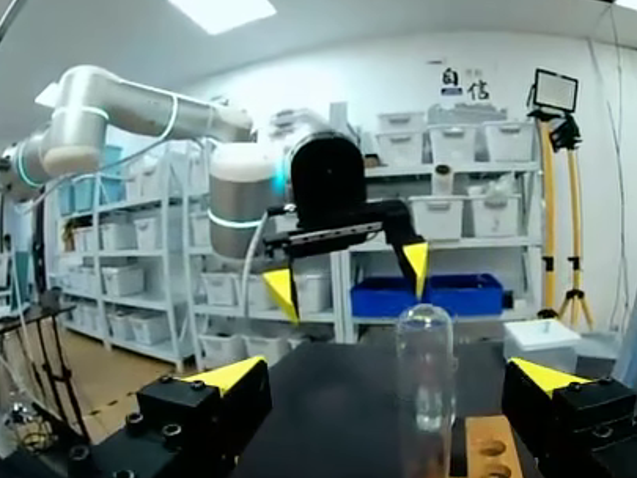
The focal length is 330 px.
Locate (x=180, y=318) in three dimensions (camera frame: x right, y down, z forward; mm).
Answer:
(-1232, 666, 2671)

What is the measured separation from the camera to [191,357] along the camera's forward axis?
2594 millimetres

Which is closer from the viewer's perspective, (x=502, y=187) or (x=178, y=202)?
(x=502, y=187)

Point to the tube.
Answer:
(425, 378)

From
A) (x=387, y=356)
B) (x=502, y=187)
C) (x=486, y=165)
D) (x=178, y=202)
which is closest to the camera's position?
(x=387, y=356)

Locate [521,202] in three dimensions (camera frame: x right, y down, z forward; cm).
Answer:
(129.7, -25.1, 185.3)

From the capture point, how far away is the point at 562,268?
5.988ft

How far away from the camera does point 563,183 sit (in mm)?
1817

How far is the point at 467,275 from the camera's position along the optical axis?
81.71 inches

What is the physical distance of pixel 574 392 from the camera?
58 millimetres

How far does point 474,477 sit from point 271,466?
229mm

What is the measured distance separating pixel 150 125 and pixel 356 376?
626 mm

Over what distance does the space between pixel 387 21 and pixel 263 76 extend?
118.4 centimetres

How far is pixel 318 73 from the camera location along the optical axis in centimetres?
252.1

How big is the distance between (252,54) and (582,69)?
2.81 metres

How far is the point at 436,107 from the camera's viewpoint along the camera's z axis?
85.32 inches

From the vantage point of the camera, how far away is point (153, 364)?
99.18 inches

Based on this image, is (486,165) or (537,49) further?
(537,49)
